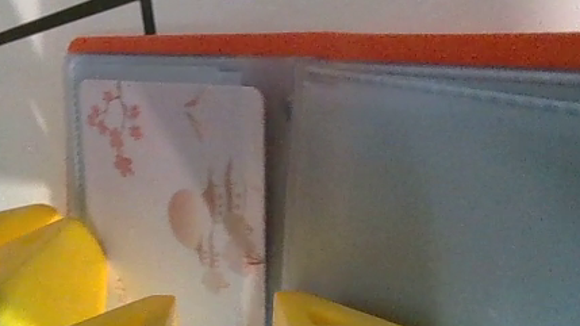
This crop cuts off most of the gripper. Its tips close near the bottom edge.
The pale blossom-printed plastic card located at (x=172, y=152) — depth?
118mm
how much do i slide the jaws over and up or down so they're lined up on the pale blossom-printed plastic card
left: 11mm and up: 14mm
